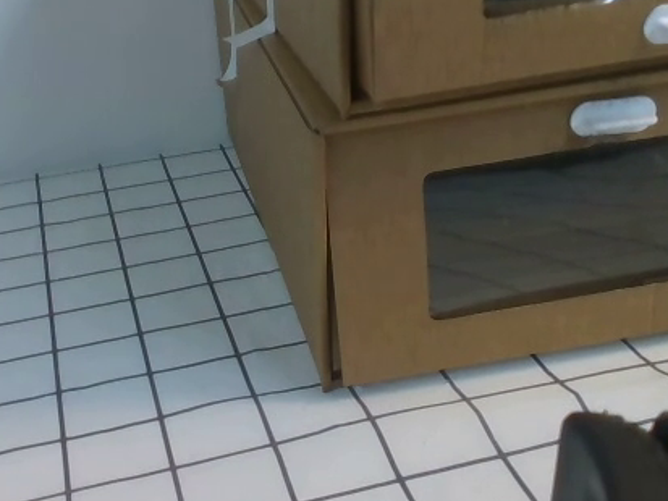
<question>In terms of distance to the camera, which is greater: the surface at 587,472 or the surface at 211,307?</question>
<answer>surface at 211,307</answer>
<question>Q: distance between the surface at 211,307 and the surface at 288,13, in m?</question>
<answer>0.167</answer>
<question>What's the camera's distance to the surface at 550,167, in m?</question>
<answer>0.443</answer>
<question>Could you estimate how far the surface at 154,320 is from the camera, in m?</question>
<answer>0.529</answer>
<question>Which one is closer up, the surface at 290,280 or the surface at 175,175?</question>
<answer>surface at 290,280</answer>
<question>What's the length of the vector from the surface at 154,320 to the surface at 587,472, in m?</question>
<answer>0.445</answer>
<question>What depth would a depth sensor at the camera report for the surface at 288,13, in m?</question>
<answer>0.468</answer>
